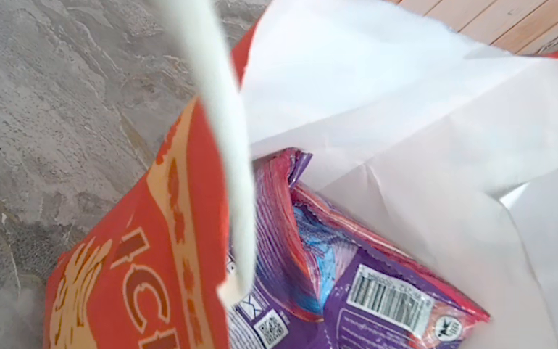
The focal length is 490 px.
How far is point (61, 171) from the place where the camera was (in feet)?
1.08

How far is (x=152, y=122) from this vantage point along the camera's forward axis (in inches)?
15.32

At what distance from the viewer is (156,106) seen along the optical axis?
39.7 centimetres

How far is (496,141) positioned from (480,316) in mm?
65

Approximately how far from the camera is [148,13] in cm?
43.1

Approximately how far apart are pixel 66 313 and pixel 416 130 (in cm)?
14.9

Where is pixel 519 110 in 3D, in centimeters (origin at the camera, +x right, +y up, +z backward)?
(8.6, 2.1, -18.7)

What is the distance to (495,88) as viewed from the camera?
0.18 m

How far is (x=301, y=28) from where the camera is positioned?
0.13m

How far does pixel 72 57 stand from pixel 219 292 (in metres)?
0.35

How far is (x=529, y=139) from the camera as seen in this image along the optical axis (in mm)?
191

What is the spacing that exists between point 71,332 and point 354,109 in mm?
121

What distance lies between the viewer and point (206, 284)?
8.0cm

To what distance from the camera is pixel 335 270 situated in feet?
0.72

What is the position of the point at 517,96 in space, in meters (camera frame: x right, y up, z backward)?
(0.083, 0.026, -0.184)

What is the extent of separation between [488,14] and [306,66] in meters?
0.66

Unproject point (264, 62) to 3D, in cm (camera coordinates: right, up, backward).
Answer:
(-0.5, 3.0, -14.0)
